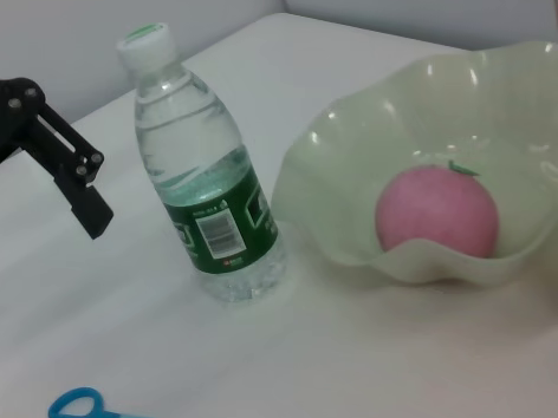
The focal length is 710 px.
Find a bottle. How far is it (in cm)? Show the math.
Pixel: (194, 154)
Opposite edges: (134, 32), (262, 293)
Size in pixels = √((262 - 134)² + (293 - 32)²) = 291 px
Actual size ≈ 17.8 cm
Depth = focal length × actual size / size in pixels = 710 × 17.8 / 291 = 43.4 cm
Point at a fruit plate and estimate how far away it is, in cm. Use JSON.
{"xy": [478, 110], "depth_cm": 48.2}
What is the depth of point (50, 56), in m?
0.838
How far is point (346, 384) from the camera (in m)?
0.367
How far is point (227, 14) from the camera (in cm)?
88.7
